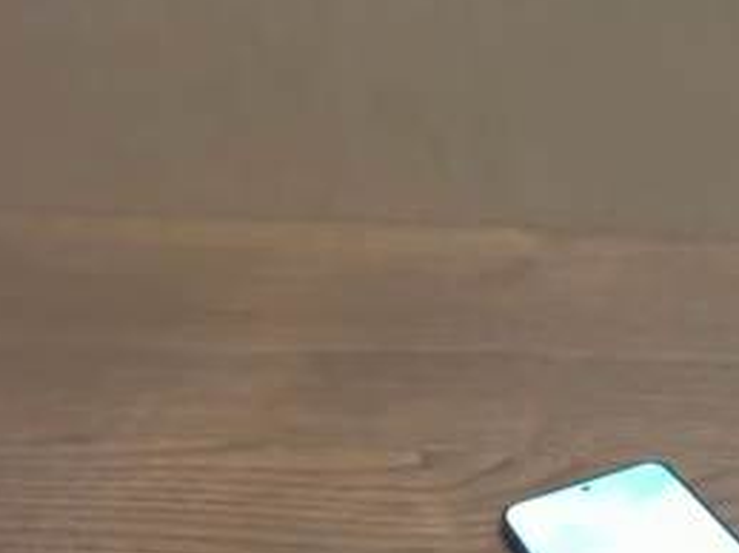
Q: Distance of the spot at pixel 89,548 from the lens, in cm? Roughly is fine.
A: 38 centimeters
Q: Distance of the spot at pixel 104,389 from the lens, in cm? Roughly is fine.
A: 48 centimeters
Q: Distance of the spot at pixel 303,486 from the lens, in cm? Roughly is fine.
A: 40 centimeters
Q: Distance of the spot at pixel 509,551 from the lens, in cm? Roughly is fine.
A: 34 centimeters
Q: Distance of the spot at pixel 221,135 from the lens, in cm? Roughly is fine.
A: 66 centimeters
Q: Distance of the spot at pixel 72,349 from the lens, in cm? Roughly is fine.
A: 52 centimeters
